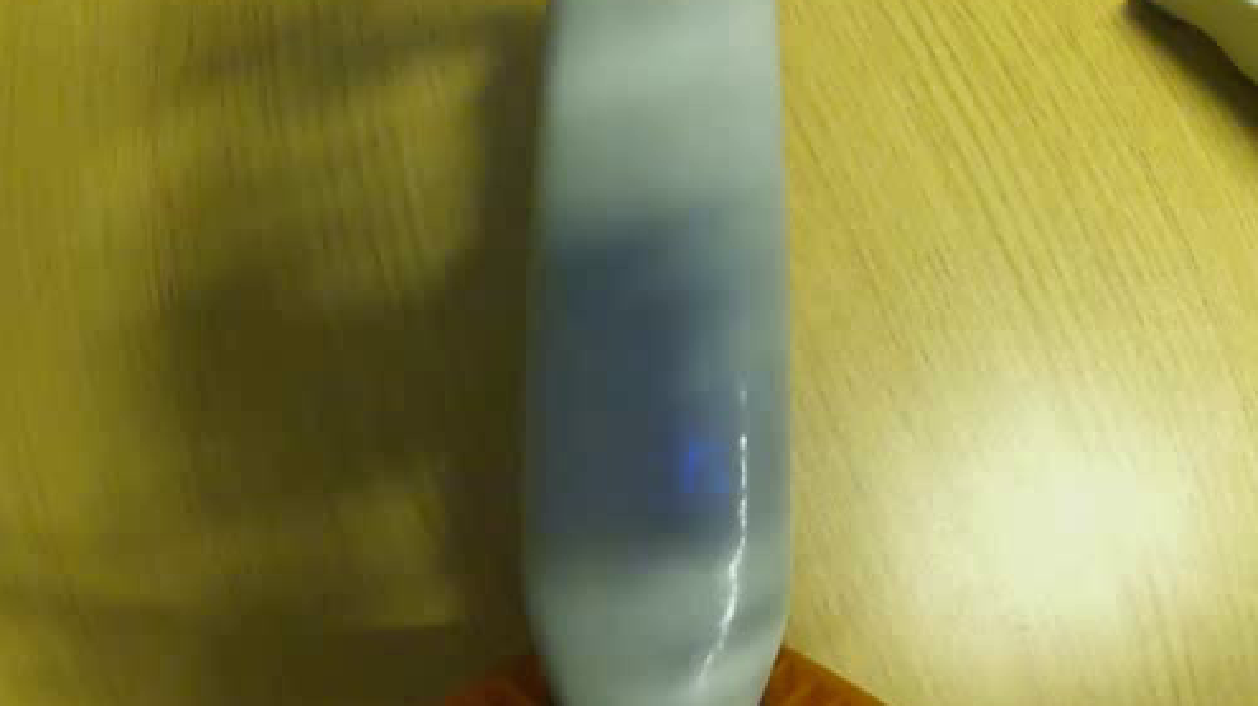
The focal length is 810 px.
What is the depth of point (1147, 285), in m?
0.148
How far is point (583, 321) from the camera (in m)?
0.102
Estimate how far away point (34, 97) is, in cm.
16.8
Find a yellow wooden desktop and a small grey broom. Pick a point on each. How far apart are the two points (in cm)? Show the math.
Yellow wooden desktop: pixel (242, 166), depth ~ 16.3 cm
Small grey broom: pixel (659, 321), depth ~ 10.1 cm
Difference in the image plane ~ 9.7 cm
Depth difference = 16.3 - 10.1 = 6.2 cm
Total distance = sqrt(difference in the image plane**2 + depth difference**2) = sqrt(9.7**2 + 6.2**2) = 11.5 cm
